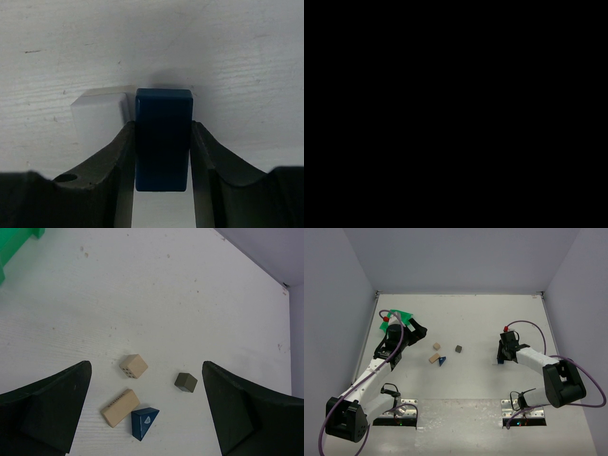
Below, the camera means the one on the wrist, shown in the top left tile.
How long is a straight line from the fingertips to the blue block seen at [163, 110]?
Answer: Distance is 2 cm.
